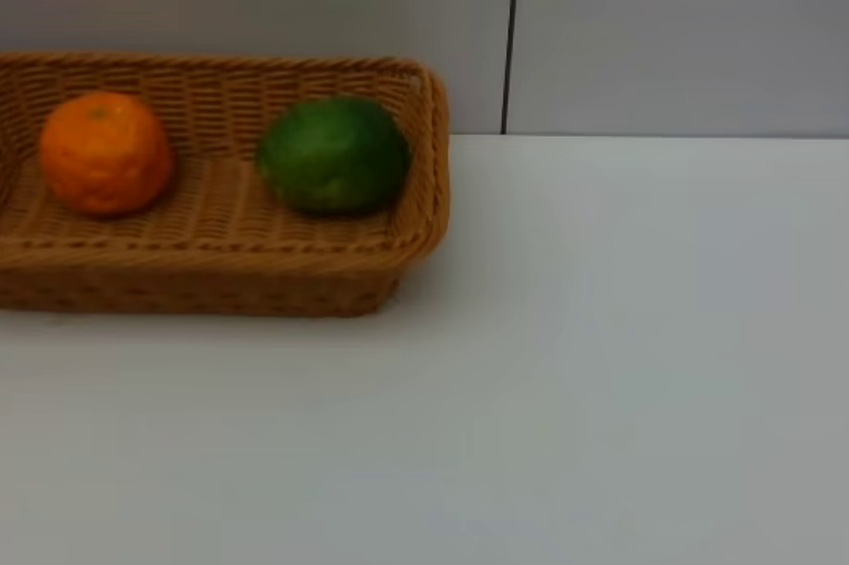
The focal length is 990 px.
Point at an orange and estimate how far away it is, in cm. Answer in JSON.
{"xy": [106, 155], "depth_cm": 55.6}
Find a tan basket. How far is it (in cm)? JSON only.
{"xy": [218, 250], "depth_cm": 48.4}
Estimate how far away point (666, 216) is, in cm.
60.9
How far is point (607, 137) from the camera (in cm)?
66.5
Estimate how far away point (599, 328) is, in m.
0.542
